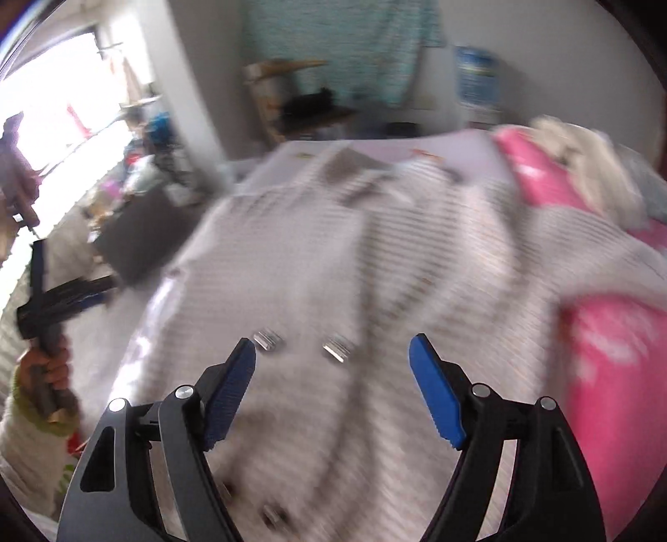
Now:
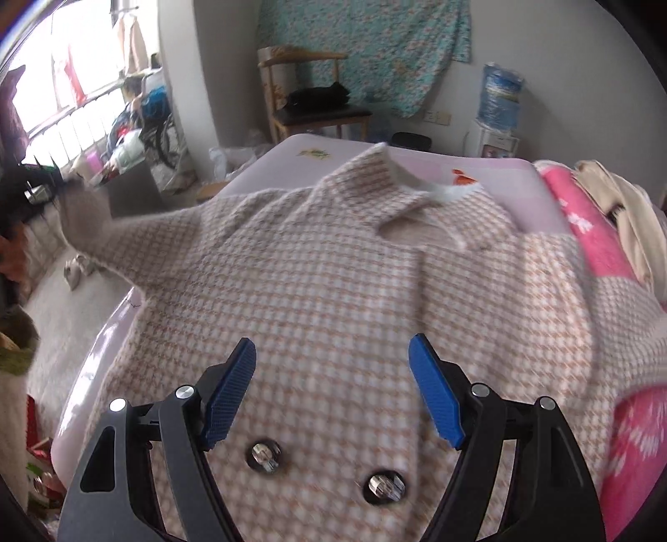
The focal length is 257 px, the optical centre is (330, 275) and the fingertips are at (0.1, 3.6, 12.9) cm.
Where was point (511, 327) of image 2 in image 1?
[439, 252]
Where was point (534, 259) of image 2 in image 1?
[464, 202]
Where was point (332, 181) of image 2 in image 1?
[309, 175]
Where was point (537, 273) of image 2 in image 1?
[468, 213]
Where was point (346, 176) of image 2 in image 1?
[323, 170]
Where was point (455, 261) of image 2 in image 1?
[400, 214]
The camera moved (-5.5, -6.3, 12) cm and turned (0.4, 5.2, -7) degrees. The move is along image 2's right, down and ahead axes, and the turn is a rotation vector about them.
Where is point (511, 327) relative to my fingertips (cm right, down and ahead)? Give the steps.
Same point in image 1: (439, 252)
Lens distortion: too large to triangulate
Depth ≈ 19.0 cm
Right of the camera ≈ 16.7 cm
Down from the camera ≈ 4.7 cm
From the fingertips = (right, down, depth) - fingertips = (16.7, 4.7, 19.0) - (0.1, 3.6, 12.9) = (16.6, 1.1, 6.1) cm
If I closed now, would that point be between the fingertips? no
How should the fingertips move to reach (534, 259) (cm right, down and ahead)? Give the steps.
Same point in image 1: (464, 202)
Lens distortion: too large to triangulate
Depth ≈ 23.4 cm
Right of the camera ≈ 24.3 cm
Down from the camera ≈ -2.0 cm
From the fingertips = (right, down, depth) - fingertips = (24.3, -2.0, 23.4) - (0.1, 3.6, 12.9) = (24.2, -5.6, 10.5) cm
If I closed now, would that point be between the fingertips? no
